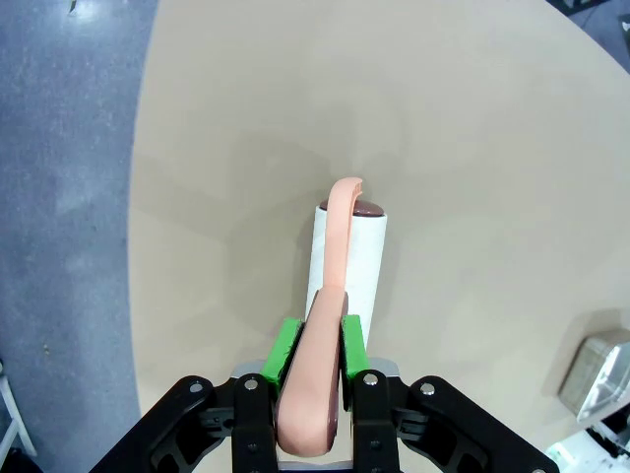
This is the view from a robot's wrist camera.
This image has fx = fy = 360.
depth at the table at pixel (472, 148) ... 0.26 m
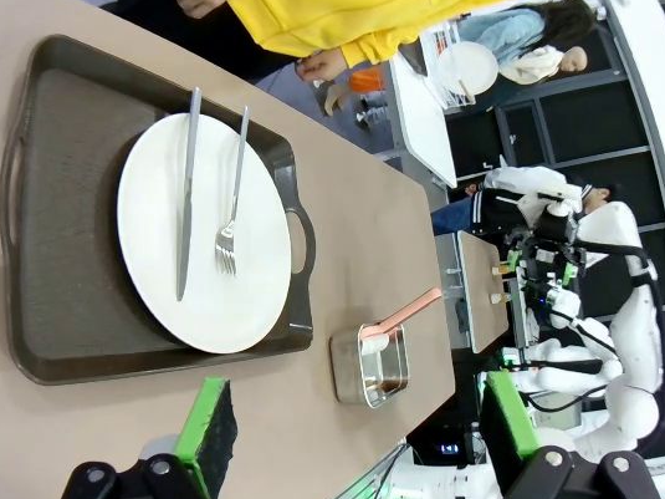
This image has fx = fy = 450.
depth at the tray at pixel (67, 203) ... 0.34 m
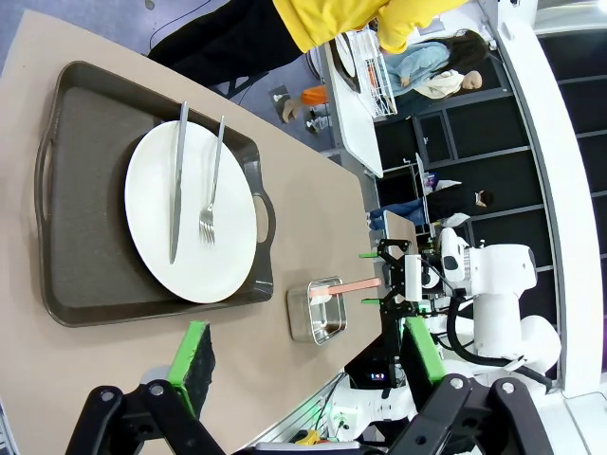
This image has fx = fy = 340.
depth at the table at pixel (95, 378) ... 0.29 m
